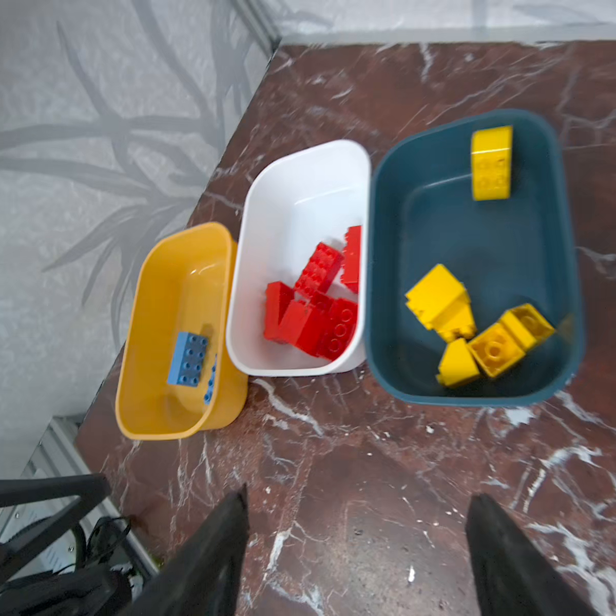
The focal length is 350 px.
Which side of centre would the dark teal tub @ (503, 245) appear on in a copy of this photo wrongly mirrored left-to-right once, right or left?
Left

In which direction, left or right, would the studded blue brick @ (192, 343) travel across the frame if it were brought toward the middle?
Right

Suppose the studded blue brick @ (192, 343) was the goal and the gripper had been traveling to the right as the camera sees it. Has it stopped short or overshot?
Overshot

